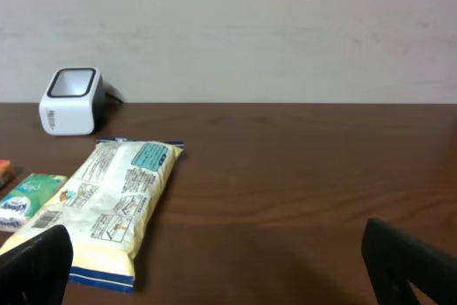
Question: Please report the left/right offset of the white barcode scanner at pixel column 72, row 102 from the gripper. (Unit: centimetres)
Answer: 23.1 left

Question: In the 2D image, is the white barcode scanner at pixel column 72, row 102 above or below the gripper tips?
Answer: above

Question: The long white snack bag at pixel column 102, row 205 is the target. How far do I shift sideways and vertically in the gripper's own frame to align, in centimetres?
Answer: 11.3 left, then 10.5 down

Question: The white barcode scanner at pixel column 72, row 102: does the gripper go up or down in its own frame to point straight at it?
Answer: down

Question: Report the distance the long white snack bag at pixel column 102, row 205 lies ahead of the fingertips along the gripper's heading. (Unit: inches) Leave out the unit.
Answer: 6.6

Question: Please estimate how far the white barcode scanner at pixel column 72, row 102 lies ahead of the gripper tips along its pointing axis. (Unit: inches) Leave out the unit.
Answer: 14.9

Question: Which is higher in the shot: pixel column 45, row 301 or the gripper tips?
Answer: the gripper tips

